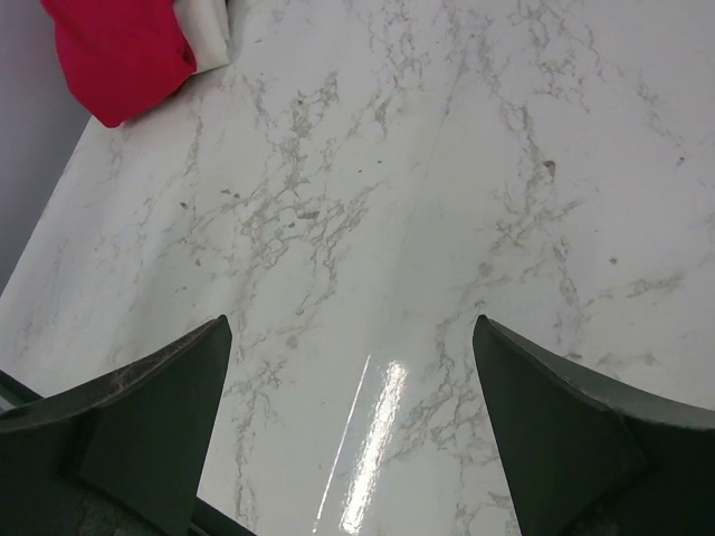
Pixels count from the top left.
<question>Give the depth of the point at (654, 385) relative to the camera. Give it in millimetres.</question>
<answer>304 millimetres</answer>
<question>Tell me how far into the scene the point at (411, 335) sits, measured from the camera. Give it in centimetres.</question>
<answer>38.3 centimetres</answer>
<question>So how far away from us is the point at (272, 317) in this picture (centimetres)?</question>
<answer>44.6 centimetres</answer>
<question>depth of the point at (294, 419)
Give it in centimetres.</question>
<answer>40.2 centimetres</answer>
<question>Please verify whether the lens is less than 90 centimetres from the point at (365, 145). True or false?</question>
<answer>True</answer>
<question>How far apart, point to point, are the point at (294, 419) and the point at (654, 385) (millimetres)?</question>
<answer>290 millimetres</answer>
